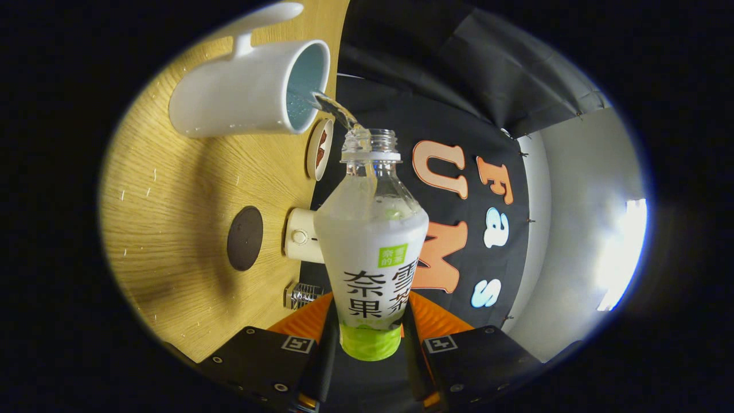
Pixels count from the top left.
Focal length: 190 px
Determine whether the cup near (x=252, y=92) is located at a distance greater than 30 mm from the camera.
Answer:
yep
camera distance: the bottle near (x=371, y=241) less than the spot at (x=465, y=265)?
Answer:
yep
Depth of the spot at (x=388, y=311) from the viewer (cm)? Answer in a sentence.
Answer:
The range from the camera to the spot at (x=388, y=311) is 9.6 cm.
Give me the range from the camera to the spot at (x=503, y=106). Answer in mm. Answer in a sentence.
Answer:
The spot at (x=503, y=106) sits 802 mm from the camera.
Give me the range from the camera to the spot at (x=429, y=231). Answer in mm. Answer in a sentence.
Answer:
The spot at (x=429, y=231) appears at a camera distance of 742 mm.
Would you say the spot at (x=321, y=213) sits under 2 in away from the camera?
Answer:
nope
